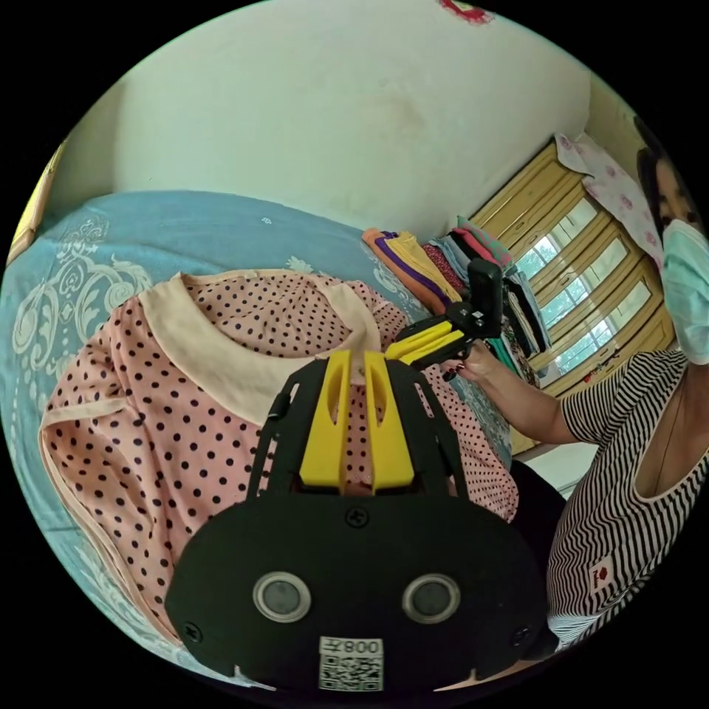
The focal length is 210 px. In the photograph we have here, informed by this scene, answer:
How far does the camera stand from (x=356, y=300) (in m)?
0.387

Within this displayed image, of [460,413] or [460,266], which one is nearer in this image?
[460,413]

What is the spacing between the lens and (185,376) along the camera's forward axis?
15.4 centimetres

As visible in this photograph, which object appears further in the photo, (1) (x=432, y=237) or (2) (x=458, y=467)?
(1) (x=432, y=237)

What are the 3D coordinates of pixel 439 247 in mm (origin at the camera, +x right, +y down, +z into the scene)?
(469, -640, 1050)

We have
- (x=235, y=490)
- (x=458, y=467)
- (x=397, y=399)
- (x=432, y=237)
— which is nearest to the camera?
(x=458, y=467)

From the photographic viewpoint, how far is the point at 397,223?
3.109 ft

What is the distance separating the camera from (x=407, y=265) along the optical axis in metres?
0.669

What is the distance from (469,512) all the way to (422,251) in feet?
3.352

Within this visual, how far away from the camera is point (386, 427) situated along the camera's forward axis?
78 millimetres

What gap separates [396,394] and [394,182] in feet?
3.223

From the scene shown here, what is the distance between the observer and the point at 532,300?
0.839 m

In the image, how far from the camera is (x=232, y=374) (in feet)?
0.622

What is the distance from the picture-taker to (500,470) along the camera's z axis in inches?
14.68

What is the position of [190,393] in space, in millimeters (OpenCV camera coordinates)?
(-152, 32, 151)

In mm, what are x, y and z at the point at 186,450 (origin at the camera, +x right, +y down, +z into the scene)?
(-143, 77, 127)

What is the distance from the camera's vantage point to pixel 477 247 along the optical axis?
3.298 ft

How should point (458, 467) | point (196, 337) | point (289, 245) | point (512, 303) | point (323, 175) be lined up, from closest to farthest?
1. point (458, 467)
2. point (196, 337)
3. point (289, 245)
4. point (323, 175)
5. point (512, 303)

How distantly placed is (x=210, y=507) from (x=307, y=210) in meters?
0.795

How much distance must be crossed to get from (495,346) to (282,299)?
667 mm

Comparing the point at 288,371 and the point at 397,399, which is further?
the point at 288,371

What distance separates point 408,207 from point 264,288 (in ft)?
3.219

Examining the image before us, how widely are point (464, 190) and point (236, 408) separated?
158.3 cm
